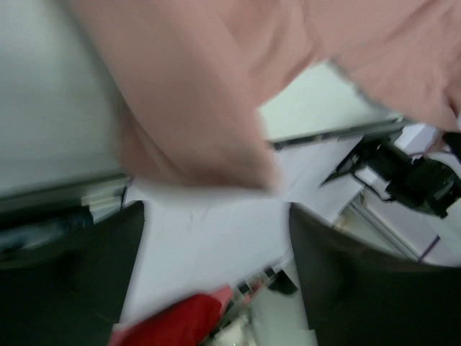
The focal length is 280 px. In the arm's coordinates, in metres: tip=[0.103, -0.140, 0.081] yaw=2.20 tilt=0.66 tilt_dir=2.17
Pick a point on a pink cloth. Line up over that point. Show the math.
Pink cloth: at (194, 65)
Spot straight below the gripper: (166, 151)
Offset right in the picture ≈ 0.028 m
Offset up in the picture ≈ 0.047 m
Picture right, in the arm's axes = (cos(yaw), sin(yaw)) = (cos(2.20), sin(2.20)) = (-0.589, 0.808)
Picture up, in the arm's axes = (-sin(yaw), cos(yaw)) = (-0.808, -0.589)
Move = offset right × picture right + offset up × picture up = 0.028 × (-0.589, 0.808) + 0.047 × (-0.808, -0.589) = (-0.054, -0.005) m
Goal = tip + move = (0.103, -0.140) + (-0.054, -0.005) = (0.049, -0.145) m
Length of the move = √((-0.054)² + (-0.005)²) = 0.054 m
Already lined up (within 0.02 m)? 0.054 ≥ 0.02, so no
